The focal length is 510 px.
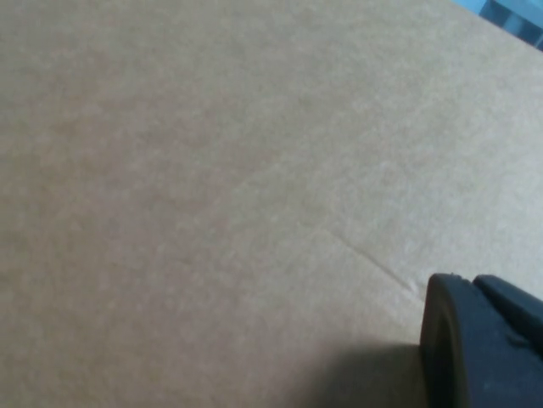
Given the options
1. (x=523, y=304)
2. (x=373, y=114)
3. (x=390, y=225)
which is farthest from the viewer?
(x=373, y=114)

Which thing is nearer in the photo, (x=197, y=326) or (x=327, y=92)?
(x=197, y=326)

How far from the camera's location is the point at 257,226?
12.4 centimetres

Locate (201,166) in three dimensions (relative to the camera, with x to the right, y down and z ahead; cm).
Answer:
(-1.7, -1.1, 13.2)

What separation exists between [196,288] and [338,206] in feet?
0.15

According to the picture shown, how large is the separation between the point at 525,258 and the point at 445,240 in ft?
0.08

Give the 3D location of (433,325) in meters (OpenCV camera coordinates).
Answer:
(0.035, 0.024, 0.108)

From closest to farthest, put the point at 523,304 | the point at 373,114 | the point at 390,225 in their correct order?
the point at 523,304
the point at 390,225
the point at 373,114

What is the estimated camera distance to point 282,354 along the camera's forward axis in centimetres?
10.4

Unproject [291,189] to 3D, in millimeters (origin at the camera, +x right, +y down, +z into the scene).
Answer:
(7, -6, 136)

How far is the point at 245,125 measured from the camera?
0.487 ft

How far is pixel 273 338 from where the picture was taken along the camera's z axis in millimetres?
106

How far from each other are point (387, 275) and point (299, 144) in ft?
0.15

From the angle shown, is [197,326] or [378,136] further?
[378,136]

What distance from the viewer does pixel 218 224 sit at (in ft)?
0.40

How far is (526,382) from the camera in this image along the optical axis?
0.245ft

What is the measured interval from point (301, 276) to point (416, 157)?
2.60 inches

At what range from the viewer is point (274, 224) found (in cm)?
12.6

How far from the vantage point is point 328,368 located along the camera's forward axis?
105 millimetres

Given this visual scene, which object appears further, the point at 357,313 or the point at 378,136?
the point at 378,136

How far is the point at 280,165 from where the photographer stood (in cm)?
14.1

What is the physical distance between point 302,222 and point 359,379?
4.1cm
